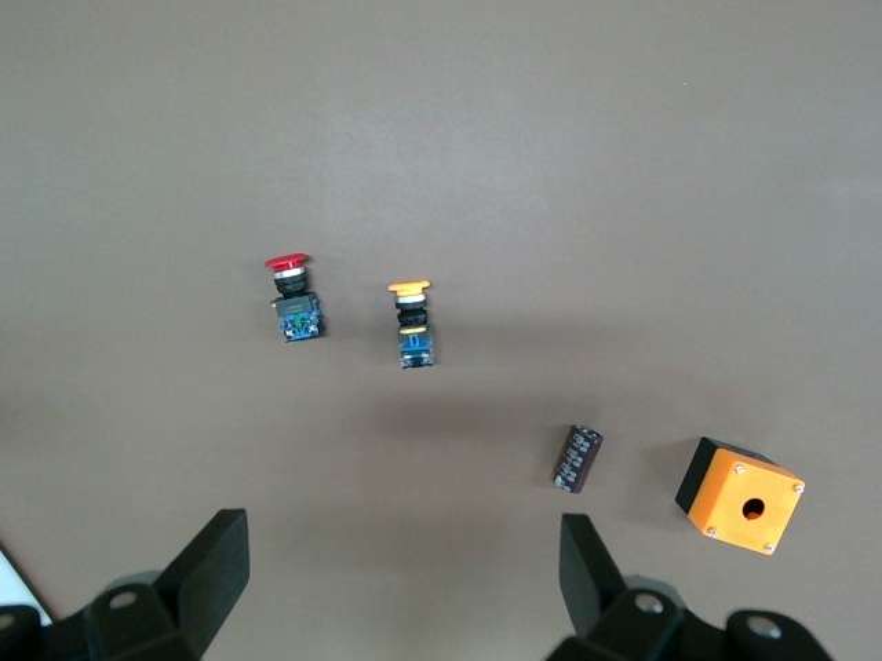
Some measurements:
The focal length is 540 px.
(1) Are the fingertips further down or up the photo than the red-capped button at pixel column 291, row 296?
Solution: down
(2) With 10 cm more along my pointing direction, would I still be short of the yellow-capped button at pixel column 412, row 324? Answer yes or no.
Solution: yes
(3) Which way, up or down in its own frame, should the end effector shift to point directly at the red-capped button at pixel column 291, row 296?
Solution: up
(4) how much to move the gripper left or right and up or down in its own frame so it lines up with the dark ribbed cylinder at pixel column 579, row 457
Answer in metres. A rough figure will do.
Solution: 0.14 m to the right / 0.10 m down
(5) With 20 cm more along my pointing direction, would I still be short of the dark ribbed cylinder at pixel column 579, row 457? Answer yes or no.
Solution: yes
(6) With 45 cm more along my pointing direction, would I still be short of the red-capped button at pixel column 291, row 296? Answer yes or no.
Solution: no
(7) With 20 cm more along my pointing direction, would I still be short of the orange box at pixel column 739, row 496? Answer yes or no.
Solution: yes
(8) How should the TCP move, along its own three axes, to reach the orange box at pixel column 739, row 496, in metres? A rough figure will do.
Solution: 0.29 m to the right / 0.13 m down / 0.31 m forward
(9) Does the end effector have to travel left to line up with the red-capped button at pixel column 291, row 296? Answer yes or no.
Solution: yes
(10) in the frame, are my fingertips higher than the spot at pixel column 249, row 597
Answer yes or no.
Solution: yes
